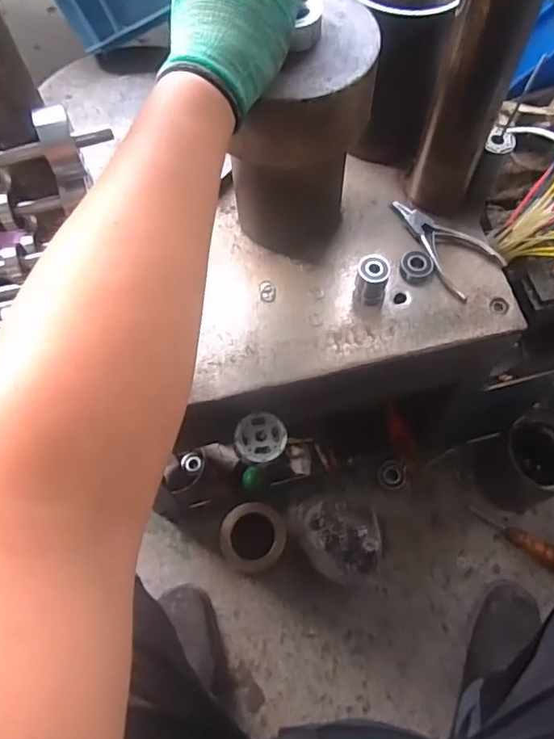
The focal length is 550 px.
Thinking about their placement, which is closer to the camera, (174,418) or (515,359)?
(174,418)

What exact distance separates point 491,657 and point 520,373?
15.33 inches

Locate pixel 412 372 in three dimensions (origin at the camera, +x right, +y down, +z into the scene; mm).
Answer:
(221, 1, 880)

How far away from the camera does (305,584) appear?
871 mm

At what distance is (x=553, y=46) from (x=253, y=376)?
23.04 inches

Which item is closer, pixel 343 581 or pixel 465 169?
pixel 465 169

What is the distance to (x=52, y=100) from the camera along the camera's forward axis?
25.89 inches

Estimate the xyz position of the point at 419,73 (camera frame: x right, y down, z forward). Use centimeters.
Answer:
(15.5, -32.1, 56.7)

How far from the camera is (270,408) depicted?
913 mm

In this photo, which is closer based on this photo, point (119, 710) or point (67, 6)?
point (119, 710)

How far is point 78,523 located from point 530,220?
61.9 centimetres

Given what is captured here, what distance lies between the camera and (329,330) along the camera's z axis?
0.547 metres

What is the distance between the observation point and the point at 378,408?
0.902m

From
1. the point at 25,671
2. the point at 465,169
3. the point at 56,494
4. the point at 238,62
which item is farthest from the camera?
the point at 465,169

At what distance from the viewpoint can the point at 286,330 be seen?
21.76 inches

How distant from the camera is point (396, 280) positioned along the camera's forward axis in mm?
571

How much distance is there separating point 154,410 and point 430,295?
382 millimetres

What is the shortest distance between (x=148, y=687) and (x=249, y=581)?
41.0 centimetres

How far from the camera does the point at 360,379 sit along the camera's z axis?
0.901 meters

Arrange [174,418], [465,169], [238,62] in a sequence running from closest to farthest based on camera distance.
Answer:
[174,418], [238,62], [465,169]

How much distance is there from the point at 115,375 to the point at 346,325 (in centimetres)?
34.8

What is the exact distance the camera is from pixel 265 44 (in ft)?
1.078

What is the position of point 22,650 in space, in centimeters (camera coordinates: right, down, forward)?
(-8.2, 9.1, 19.6)
